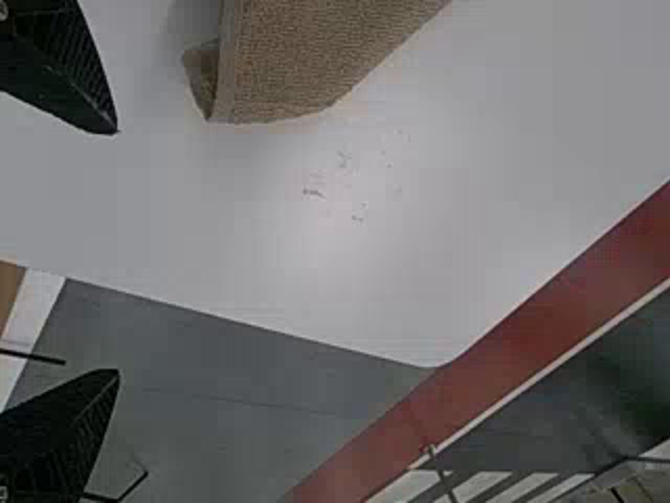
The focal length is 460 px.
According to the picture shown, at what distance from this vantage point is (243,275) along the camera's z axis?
361mm

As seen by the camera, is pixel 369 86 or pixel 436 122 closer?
pixel 369 86

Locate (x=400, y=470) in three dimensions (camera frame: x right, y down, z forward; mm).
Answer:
(465, 1571, 3300)

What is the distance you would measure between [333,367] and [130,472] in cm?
112.0

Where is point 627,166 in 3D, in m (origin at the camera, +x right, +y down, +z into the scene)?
(0.260, -0.076, 0.425)

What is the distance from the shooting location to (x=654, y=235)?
2.199 meters

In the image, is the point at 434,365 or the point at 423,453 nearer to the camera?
the point at 434,365

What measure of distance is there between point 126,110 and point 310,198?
137 millimetres

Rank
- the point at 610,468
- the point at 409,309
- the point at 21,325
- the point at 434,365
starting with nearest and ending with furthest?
the point at 409,309
the point at 434,365
the point at 21,325
the point at 610,468

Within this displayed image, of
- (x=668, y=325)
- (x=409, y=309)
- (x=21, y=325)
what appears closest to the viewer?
(x=409, y=309)

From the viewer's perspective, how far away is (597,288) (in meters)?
2.375

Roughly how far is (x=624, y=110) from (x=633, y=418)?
4.849 m

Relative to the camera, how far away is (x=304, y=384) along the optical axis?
2.077m

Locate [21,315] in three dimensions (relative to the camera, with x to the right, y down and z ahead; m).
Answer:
(-0.838, 0.171, 1.147)

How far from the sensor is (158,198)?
28.8 cm

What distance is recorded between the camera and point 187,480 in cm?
236.9

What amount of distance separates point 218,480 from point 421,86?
8.767 ft

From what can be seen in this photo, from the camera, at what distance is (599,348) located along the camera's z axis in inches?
115.34

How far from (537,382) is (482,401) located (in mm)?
375

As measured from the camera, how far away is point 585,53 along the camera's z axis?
326 millimetres

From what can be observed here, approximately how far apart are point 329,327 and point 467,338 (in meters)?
0.190

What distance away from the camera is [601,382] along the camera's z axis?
333.7 centimetres

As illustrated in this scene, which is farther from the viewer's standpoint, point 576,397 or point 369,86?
point 576,397
